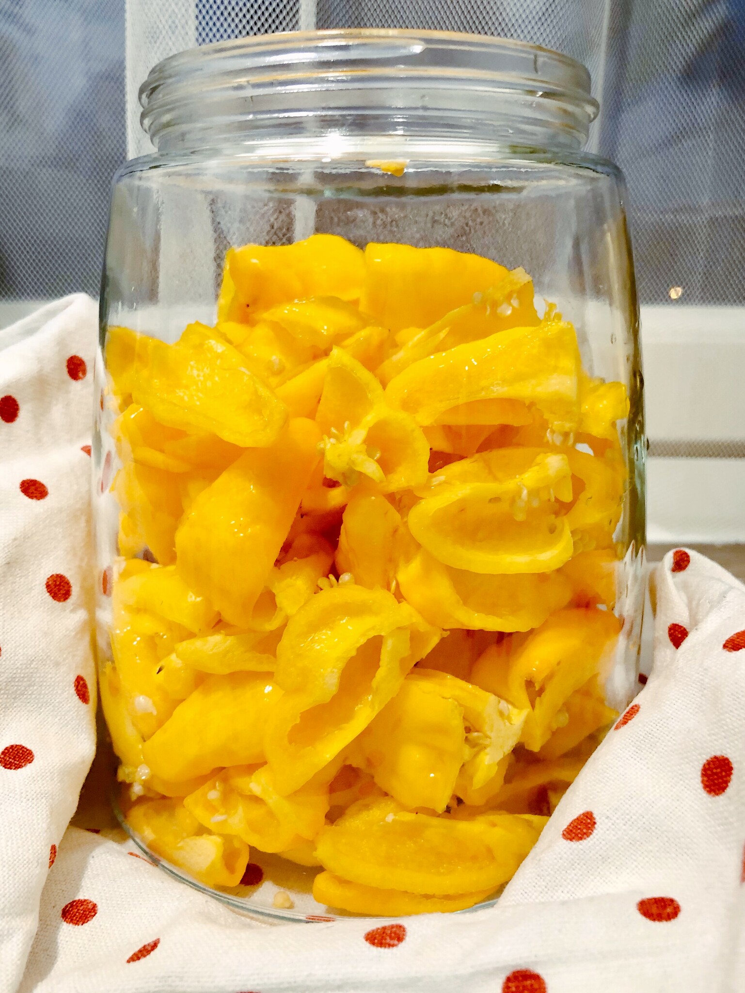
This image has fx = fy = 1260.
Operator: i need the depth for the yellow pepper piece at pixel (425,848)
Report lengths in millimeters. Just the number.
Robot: 255
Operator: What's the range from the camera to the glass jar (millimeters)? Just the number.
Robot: 245
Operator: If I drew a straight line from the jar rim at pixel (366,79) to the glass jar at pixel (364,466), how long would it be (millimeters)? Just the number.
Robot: 84
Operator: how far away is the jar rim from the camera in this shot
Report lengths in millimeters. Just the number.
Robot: 265
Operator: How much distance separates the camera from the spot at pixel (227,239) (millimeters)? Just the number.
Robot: 292
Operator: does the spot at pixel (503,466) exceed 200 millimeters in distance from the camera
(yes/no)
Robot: yes
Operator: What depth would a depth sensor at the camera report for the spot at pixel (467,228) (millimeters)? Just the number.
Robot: 283
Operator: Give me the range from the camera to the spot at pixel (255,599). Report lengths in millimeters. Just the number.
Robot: 251
